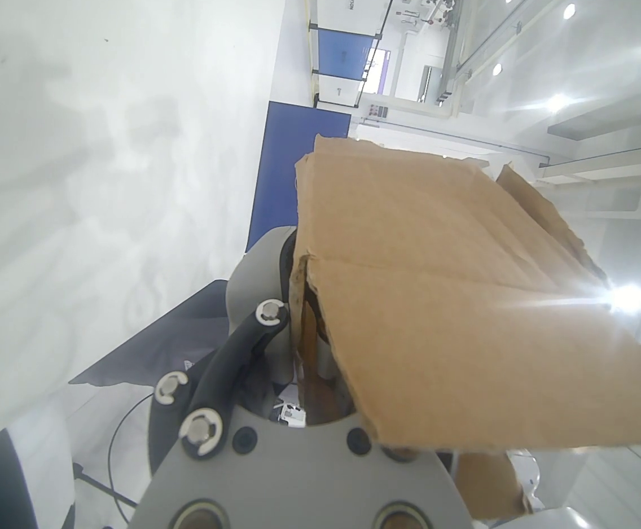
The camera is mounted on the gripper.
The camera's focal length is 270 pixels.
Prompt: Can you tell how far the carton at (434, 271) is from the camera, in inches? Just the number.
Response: 3.5

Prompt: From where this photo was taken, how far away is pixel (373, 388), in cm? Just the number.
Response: 6.7

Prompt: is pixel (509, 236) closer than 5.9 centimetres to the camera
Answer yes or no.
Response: no

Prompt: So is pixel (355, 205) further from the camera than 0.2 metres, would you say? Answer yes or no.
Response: no

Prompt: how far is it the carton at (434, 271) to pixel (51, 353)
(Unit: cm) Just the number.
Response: 23.0

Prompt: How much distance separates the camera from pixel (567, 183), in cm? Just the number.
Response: 473.7

